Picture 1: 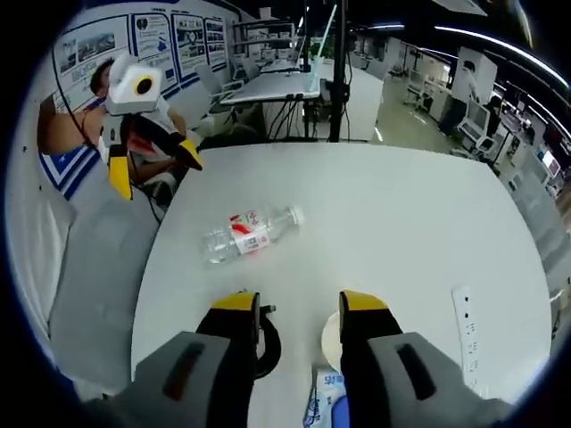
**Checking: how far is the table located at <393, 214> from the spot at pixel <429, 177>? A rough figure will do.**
Around 217 millimeters, point to point.

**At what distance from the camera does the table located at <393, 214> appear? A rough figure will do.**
It's about 344 millimeters away.

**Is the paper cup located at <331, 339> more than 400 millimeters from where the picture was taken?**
no

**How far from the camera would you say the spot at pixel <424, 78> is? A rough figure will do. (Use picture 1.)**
It's roughly 2665 millimeters from the lens.

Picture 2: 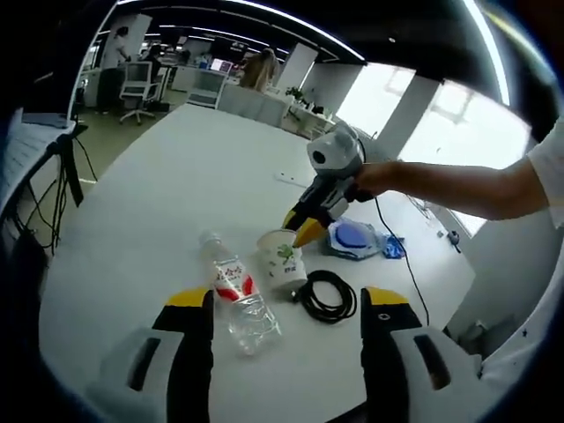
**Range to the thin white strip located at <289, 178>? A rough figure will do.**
Close to 581 millimeters.

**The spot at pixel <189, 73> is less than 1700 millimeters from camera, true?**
no

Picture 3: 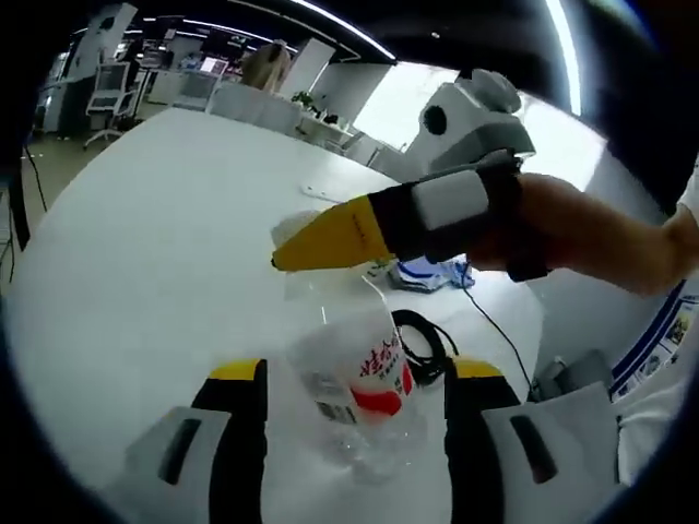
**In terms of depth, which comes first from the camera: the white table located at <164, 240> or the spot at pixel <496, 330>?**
The white table located at <164, 240>, I think.

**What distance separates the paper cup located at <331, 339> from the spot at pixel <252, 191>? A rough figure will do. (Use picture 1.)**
314 millimeters or so.

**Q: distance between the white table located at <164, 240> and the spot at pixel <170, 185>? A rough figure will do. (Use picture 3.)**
Straight line: 130 millimeters.

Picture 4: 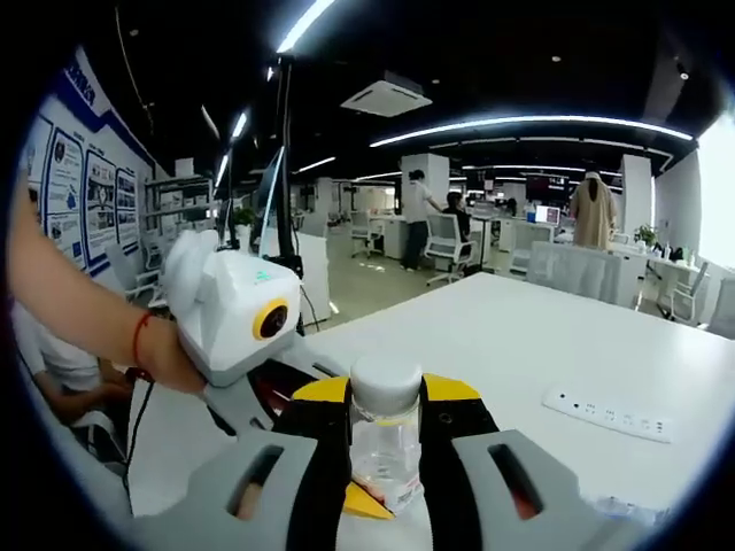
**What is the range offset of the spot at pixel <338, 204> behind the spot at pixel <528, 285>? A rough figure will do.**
Looks like 4402 millimeters.

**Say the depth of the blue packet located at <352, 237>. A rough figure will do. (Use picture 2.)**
Close to 452 millimeters.

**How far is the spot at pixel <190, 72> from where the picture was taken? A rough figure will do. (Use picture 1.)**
Somewhere near 1911 millimeters.

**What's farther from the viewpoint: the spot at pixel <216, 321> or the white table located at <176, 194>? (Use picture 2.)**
My answer is the white table located at <176, 194>.

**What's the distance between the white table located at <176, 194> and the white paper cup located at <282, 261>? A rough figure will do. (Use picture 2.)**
I'd say 247 millimeters.

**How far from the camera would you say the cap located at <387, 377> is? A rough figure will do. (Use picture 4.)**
I'd say 96 millimeters.

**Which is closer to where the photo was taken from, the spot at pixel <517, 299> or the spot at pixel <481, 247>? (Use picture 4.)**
Pretty sure it's the spot at pixel <517, 299>.

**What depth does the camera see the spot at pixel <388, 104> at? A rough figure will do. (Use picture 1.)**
3145 millimeters or so.

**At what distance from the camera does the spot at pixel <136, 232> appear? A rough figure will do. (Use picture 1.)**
I'd estimate 284 millimeters.

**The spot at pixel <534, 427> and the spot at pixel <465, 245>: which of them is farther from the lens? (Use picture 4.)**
The spot at pixel <465, 245> is farther.

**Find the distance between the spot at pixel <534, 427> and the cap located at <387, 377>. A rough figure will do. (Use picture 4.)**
Roughly 301 millimeters.

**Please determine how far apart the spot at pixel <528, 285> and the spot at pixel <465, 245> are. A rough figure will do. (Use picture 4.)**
I'd say 2015 millimeters.

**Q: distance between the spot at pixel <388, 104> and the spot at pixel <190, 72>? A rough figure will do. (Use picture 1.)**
About 3690 millimeters, straight-line.

